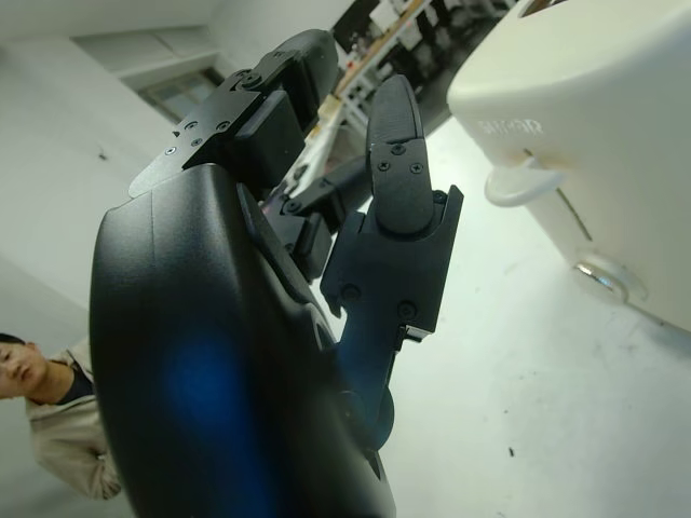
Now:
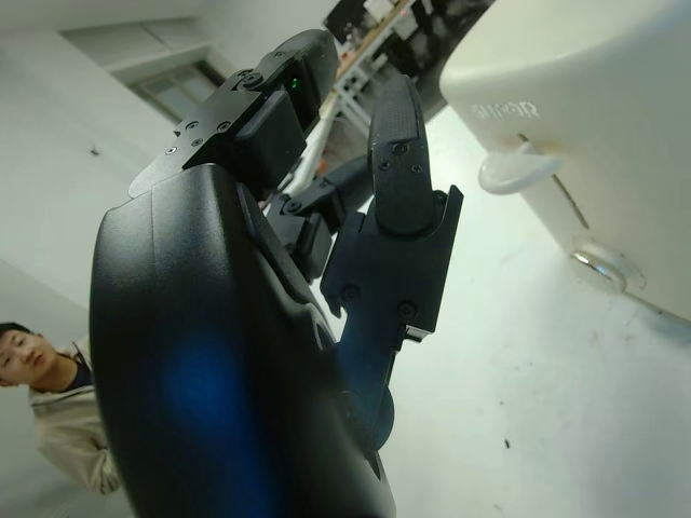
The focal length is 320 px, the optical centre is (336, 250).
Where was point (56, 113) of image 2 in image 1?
[65, 117]
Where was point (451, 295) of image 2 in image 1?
[455, 303]
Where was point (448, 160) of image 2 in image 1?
[454, 169]
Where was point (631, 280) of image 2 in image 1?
[632, 291]
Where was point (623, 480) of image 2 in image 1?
[625, 489]
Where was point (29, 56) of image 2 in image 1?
[40, 61]
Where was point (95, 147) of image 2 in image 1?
[103, 151]
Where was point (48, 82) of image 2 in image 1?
[57, 87]
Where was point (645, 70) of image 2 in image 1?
[645, 93]
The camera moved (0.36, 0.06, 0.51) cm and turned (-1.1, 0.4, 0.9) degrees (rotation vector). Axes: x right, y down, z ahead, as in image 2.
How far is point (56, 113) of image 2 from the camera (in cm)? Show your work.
Match in image 1: (65, 117)
Lens distortion: small
Corrected for the turn = (65, 117) rotated by (1.1, -0.4, -0.9) degrees = (57, 113)
Shift in x = 57 - 56 = 1 px, too small to triangulate
Estimated depth ~ 213.0 cm
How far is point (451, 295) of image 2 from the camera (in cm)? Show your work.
Match in image 1: (455, 303)
Lens distortion: small
Corrected for the turn = (455, 303) rotated by (1.1, -0.4, -0.9) degrees = (453, 295)
Shift in x = 453 - 451 = 2 px, too small to triangulate
Estimated depth ~ 31.7 cm
